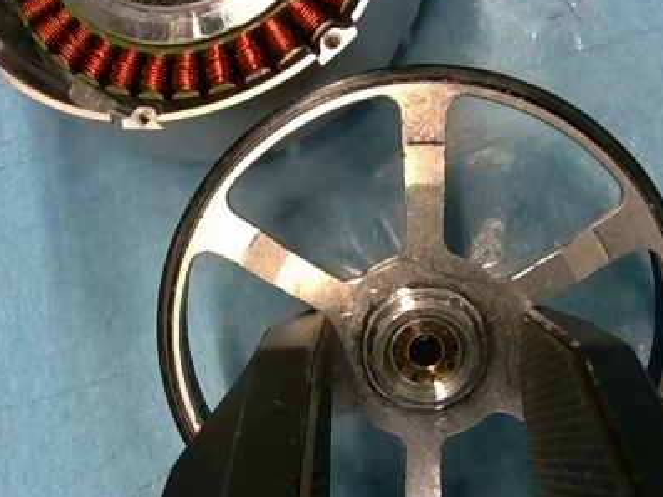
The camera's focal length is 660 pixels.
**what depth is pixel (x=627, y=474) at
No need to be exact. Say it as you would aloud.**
sixty-three millimetres

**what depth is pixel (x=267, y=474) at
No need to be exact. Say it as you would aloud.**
sixty-seven millimetres

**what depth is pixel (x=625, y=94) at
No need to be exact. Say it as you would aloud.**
one hundred twenty-three millimetres

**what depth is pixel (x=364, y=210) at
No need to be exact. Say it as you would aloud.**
one hundred twenty-five millimetres

